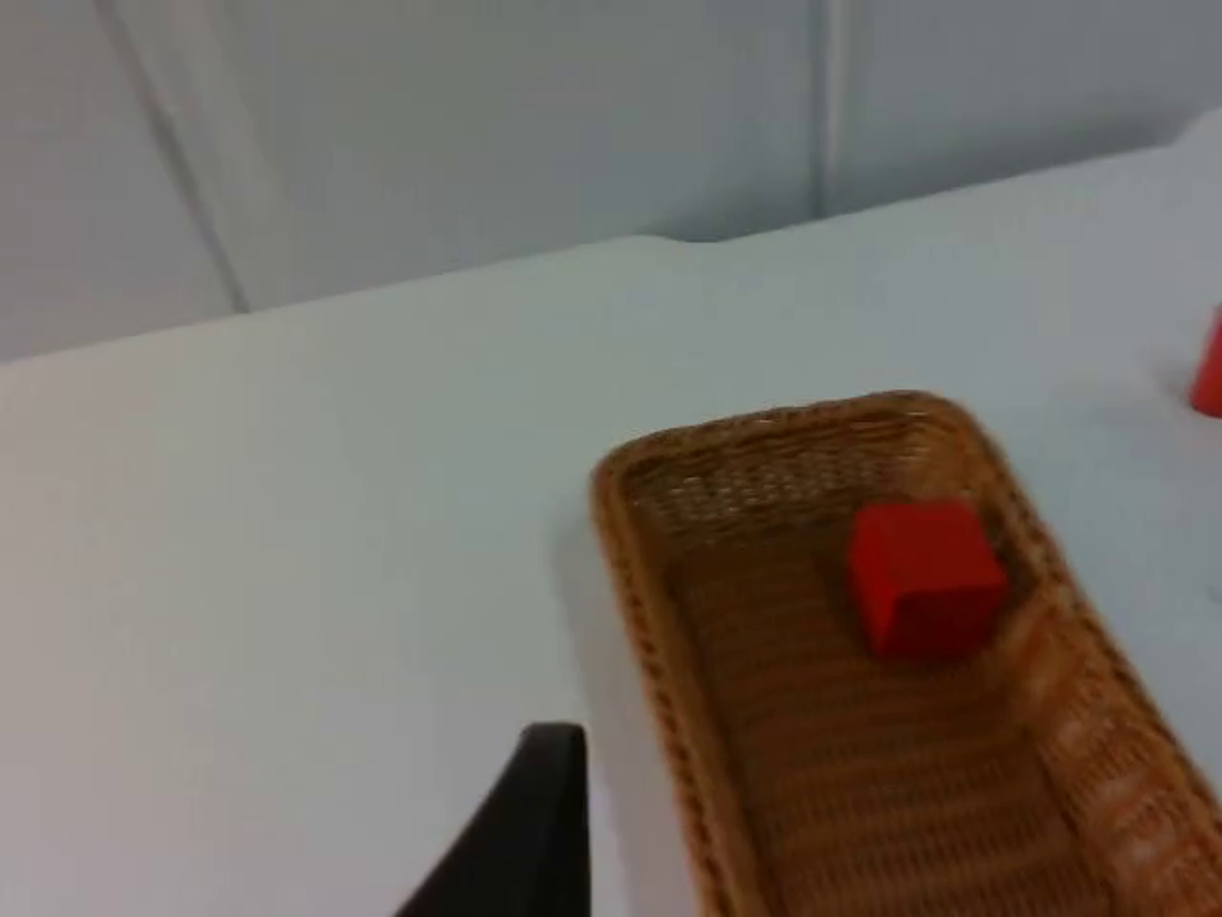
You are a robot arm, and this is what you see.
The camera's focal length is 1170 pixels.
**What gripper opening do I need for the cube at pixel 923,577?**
69mm

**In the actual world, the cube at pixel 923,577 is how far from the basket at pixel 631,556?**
125mm

